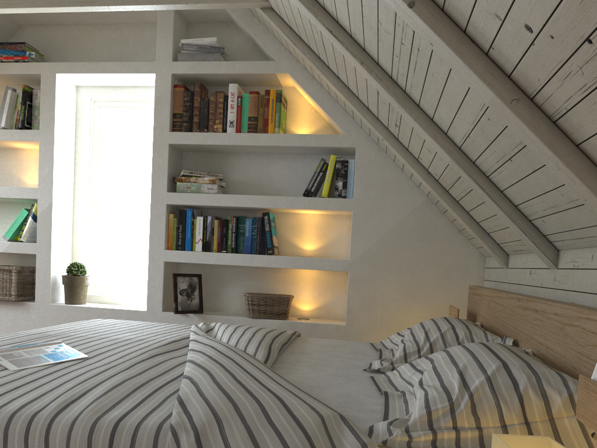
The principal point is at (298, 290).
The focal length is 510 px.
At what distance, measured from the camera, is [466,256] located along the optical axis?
2632 mm

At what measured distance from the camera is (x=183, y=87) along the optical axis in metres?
2.86

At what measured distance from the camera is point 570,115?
0.91 meters

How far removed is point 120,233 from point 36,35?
1.29 m

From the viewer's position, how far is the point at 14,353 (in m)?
1.40

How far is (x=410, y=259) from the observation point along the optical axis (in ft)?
8.78

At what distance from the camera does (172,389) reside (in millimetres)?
1224

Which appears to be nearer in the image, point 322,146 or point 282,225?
point 322,146

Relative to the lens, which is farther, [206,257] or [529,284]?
[206,257]

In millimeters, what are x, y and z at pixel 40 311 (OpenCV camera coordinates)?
(-1517, 121, 3015)

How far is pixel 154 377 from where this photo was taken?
1.31 metres

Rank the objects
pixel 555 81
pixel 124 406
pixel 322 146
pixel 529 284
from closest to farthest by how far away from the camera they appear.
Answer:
1. pixel 555 81
2. pixel 124 406
3. pixel 529 284
4. pixel 322 146

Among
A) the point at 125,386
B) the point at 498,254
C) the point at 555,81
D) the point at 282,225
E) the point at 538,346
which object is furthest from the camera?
the point at 282,225

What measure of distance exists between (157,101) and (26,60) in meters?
0.83

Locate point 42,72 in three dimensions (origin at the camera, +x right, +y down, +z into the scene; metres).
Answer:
(-1.47, -1.26, 2.94)

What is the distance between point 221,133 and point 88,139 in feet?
3.22

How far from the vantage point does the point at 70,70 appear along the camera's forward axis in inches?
115

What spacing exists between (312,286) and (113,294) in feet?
4.20

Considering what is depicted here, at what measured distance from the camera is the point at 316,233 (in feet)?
9.67

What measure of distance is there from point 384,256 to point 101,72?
1895 mm

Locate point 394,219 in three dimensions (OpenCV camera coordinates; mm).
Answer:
(501, -371, 2678)

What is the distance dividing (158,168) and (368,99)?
1331 mm

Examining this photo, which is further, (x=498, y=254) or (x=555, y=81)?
(x=498, y=254)
